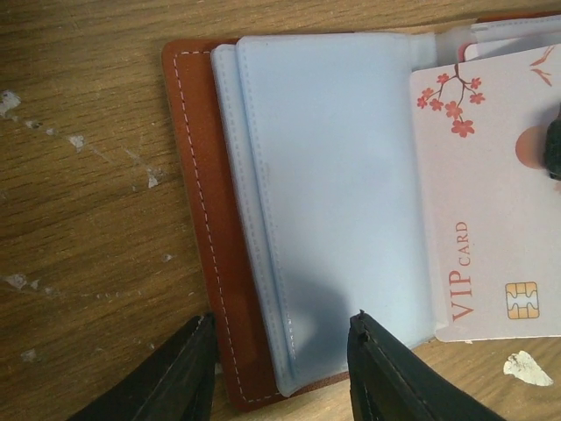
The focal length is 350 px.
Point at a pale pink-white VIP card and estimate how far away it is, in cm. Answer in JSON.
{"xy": [484, 113], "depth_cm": 10.5}
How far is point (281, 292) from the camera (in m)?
0.09
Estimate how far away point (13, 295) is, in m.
0.09
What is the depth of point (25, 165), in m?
0.09
